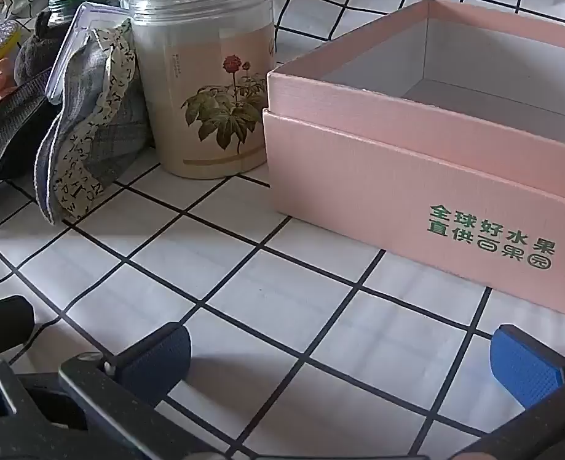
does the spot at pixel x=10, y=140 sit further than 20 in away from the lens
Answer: Nope
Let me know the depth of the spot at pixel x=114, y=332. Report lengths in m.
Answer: 0.165 m
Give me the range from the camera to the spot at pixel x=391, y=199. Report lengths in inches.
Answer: 6.7 in
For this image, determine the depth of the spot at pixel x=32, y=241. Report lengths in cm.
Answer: 21.3 cm
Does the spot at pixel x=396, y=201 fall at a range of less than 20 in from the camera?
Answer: Yep
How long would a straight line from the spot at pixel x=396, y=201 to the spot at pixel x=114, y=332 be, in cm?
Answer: 12.0 cm
